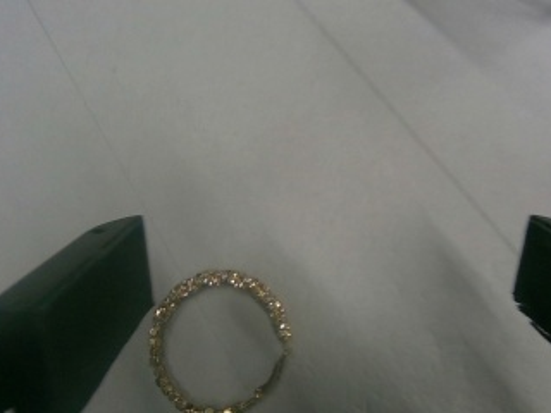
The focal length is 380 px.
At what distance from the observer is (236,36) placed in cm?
14.8

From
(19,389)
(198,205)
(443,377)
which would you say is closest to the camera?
(19,389)

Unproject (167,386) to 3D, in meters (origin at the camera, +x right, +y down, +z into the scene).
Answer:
(-0.033, 0.055, 0.117)

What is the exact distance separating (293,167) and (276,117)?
21mm

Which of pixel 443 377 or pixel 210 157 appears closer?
pixel 443 377

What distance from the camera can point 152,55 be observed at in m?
0.151

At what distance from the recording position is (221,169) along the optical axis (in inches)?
5.27

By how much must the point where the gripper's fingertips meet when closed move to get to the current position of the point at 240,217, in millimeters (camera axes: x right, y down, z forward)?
(-27, -3, 17)

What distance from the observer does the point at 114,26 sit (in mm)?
157

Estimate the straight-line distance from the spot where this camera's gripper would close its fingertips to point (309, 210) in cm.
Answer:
1.5

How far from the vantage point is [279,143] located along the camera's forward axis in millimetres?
134

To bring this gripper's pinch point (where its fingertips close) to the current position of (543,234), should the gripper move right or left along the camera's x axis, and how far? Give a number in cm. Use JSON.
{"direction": "right", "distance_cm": 4.2}

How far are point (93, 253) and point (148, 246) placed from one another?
2.20 inches

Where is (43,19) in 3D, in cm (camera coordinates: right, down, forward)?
(-9.7, -7.8, 16.1)

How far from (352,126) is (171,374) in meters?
0.101

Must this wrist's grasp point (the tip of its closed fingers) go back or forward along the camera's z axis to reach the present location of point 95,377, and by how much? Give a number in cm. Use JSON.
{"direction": "back", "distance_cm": 4.1}

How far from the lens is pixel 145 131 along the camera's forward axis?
0.142 metres

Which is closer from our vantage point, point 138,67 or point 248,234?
point 248,234

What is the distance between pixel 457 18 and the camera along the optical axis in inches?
5.49

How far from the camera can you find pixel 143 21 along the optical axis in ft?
0.511

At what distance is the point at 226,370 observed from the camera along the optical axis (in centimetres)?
11.6

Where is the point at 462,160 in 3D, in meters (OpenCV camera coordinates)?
(0.064, -0.016, 0.124)

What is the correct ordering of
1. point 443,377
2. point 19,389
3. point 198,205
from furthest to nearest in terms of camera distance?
point 198,205, point 443,377, point 19,389

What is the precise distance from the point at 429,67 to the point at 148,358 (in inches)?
5.49

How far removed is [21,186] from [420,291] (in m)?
0.144

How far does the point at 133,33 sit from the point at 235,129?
63 millimetres
